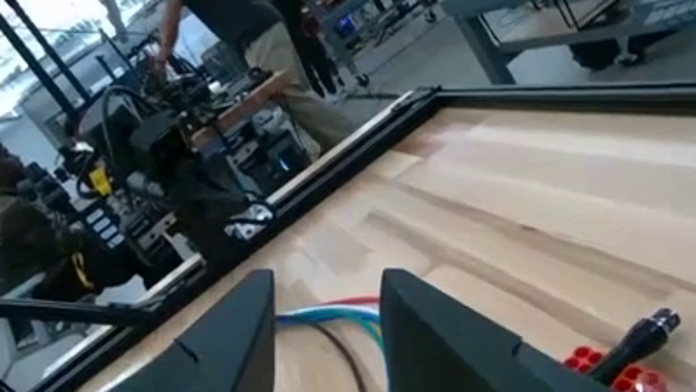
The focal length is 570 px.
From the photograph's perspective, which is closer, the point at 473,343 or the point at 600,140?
the point at 473,343

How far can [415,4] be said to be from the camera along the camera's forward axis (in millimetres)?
5542

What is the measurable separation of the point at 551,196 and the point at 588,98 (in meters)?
0.129

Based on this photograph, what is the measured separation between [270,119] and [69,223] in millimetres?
1068

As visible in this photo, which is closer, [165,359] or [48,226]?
[165,359]

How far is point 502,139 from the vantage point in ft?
2.006

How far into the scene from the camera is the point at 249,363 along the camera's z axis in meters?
0.073

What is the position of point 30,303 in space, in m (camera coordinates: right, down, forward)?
(-0.405, 0.138, 0.679)

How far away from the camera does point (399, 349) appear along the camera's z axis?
9.5 cm

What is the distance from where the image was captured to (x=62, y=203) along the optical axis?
2.300m

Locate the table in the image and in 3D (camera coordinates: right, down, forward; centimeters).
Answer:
(558, 212), at (15.5, 1.2, 44.4)

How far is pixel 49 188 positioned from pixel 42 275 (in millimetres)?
405

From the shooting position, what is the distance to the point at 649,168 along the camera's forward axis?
16.82 inches

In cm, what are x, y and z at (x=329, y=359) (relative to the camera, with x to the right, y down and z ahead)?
(-1.6, 12.9, 44.9)

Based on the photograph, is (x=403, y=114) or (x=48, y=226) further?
(x=48, y=226)

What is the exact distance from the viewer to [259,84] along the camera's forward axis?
2273 millimetres

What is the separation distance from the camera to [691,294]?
12.44 inches

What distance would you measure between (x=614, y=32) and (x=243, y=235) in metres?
1.365
